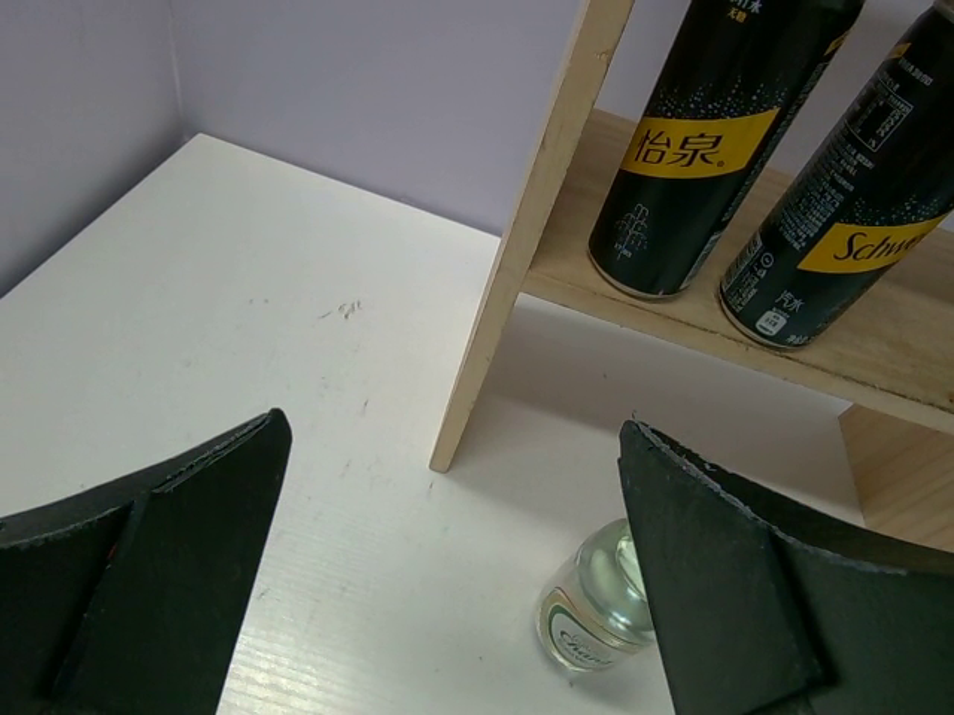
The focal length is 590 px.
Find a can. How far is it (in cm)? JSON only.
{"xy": [747, 60], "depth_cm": 20.0}
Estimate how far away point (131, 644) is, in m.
0.083
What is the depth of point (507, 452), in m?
0.470
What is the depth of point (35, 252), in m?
0.485
